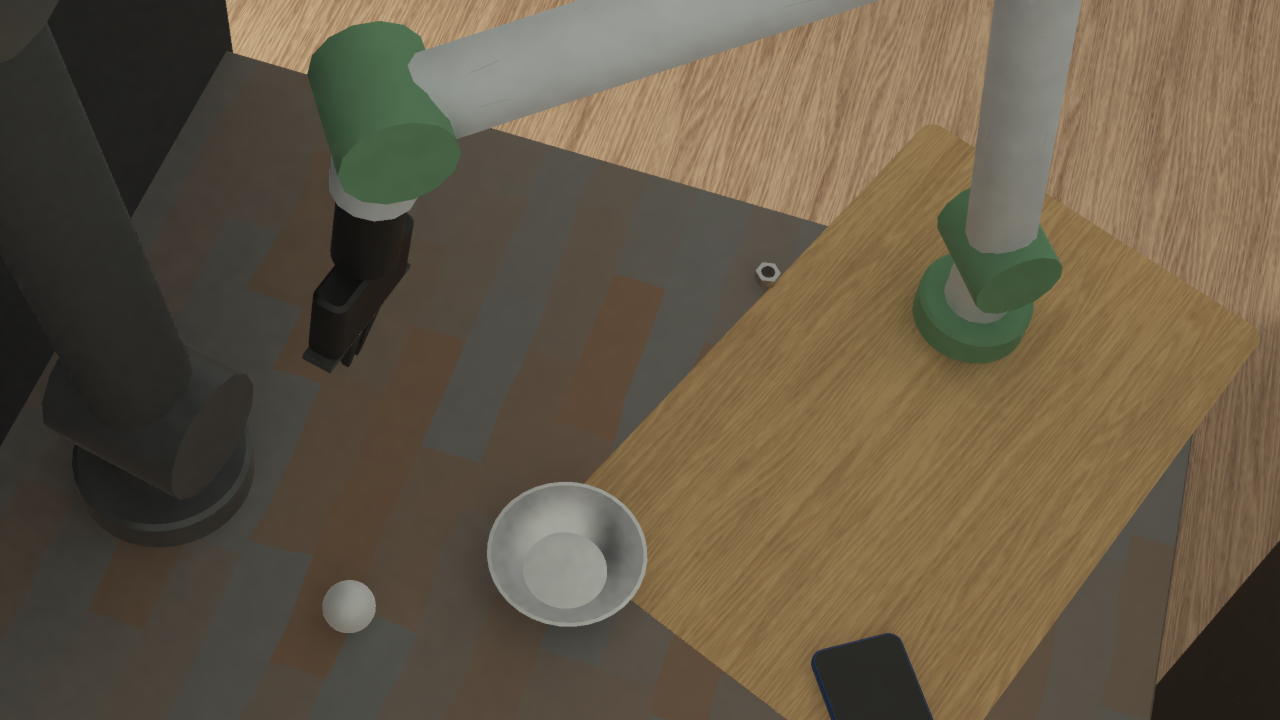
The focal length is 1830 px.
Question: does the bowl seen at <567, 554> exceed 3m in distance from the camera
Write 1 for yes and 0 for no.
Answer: 0

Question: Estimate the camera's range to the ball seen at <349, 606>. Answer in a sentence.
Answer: I'd say 1.36m.

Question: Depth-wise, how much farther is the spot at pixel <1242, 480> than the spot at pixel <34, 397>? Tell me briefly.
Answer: Close to 0.93m.

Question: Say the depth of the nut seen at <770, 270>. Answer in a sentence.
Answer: Its depth is about 1.60m.

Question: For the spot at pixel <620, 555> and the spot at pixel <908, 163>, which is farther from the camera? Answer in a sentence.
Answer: The spot at pixel <908, 163> is farther.

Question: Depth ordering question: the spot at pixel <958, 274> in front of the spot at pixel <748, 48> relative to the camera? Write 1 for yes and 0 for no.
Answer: 1

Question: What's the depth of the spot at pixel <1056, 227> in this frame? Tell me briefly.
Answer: 1.67m from the camera.

